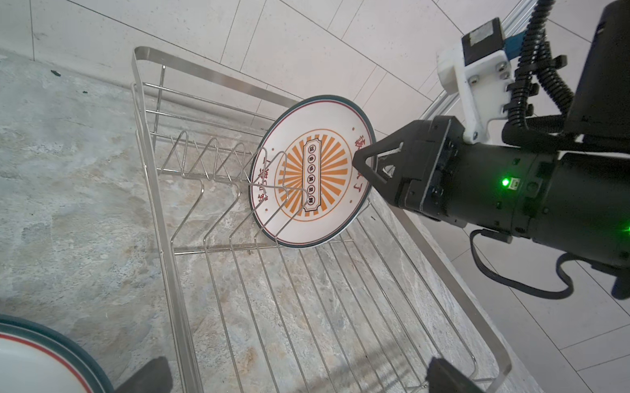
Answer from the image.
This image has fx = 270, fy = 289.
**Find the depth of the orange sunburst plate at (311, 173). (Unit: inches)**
Roughly 13.4 inches.

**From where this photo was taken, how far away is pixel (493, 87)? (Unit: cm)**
Maybe 21.4 centimetres.

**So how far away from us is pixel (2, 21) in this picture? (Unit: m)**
0.328 metres from the camera.

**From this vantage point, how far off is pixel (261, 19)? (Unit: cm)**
Its depth is about 45.9 centimetres.

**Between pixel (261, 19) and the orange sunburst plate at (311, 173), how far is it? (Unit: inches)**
Around 11.2 inches.

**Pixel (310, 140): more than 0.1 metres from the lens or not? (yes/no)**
Yes

